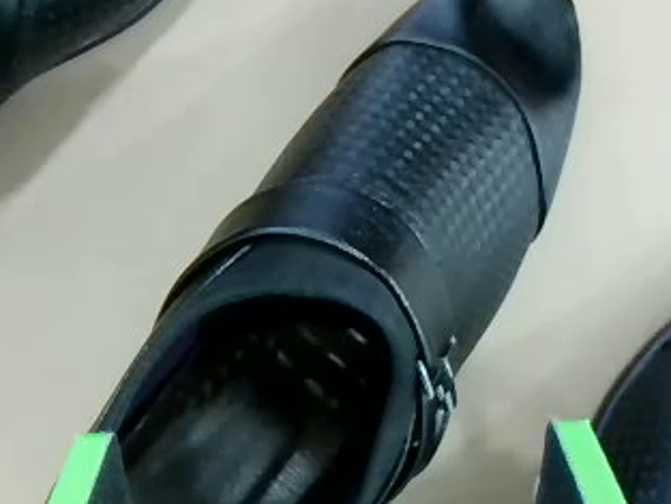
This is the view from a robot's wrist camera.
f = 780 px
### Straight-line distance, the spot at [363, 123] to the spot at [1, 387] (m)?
0.147 m

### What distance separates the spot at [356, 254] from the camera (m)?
0.169 m

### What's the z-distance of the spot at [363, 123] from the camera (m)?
0.215 m

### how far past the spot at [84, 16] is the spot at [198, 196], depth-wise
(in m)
0.037 m

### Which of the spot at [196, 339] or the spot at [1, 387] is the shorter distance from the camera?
the spot at [196, 339]

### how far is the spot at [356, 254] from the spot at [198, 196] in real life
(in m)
0.106 m

